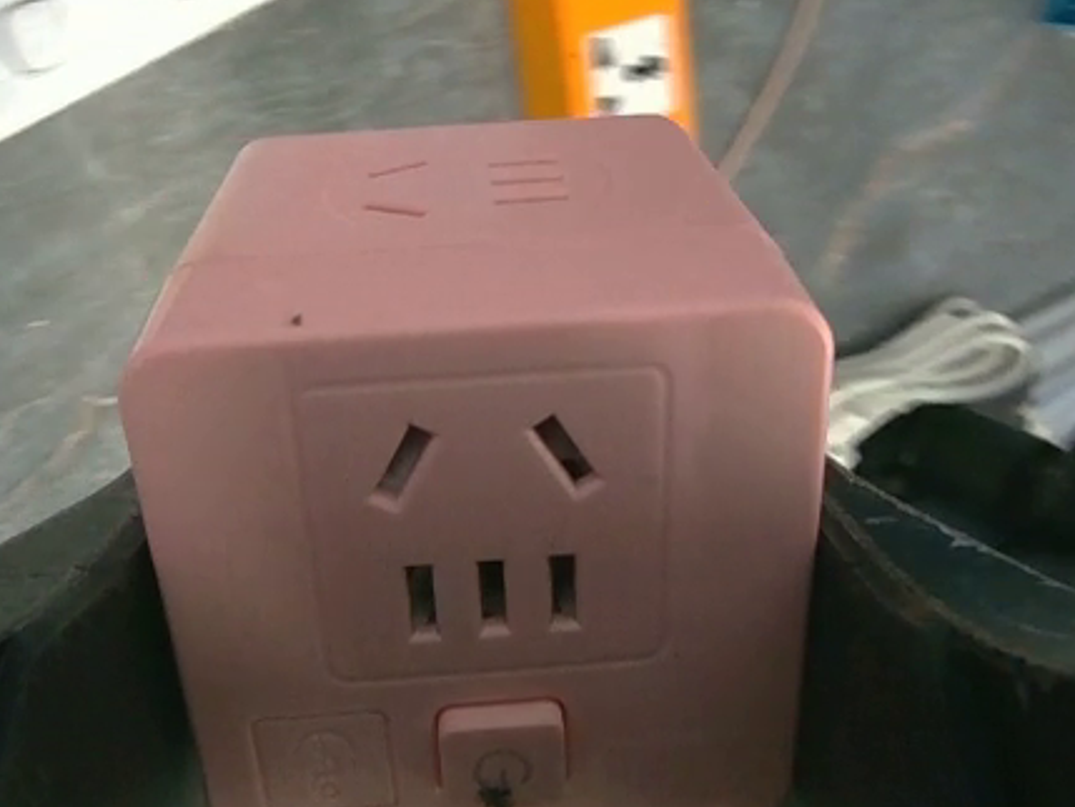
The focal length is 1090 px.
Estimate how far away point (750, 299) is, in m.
0.09
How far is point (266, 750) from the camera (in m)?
0.10
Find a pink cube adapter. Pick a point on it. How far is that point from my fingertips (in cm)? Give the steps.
Where the fingertips would meet: at (492, 420), depth ≈ 14.9 cm
Pink cube adapter: at (479, 482), depth ≈ 9.2 cm
Forward = object depth - fingertip depth = 9.2 - 14.9 = -5.7 cm
Right of the fingertips ≈ 0.0 cm
Down from the fingertips ≈ -0.2 cm
Distance = √(forward² + right² + down²) = √((-5.7)² + 0.0² + (-0.2)²) = 5.7 cm
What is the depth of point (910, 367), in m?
0.53
